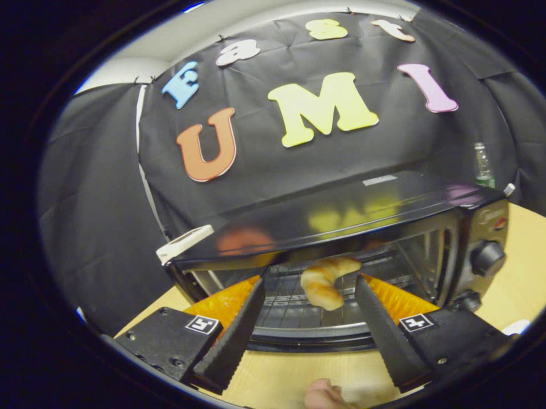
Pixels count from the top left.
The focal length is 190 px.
- Taking 100 centimetres as the threshold, is the surface at 272,99 beyond it from the camera?
- No.
- dist the surface at 272,99 to the surface at 249,332? (in centimeters) Reply in plain English.
- My estimate is 71.9 centimetres.
- Measured from the camera, is the surface at 354,249 farther than the surface at 416,96?
- No.
- depth from camera for the surface at 249,332
(in centimeters) Reply in plain English.
- Somewhere near 8.9 centimetres.
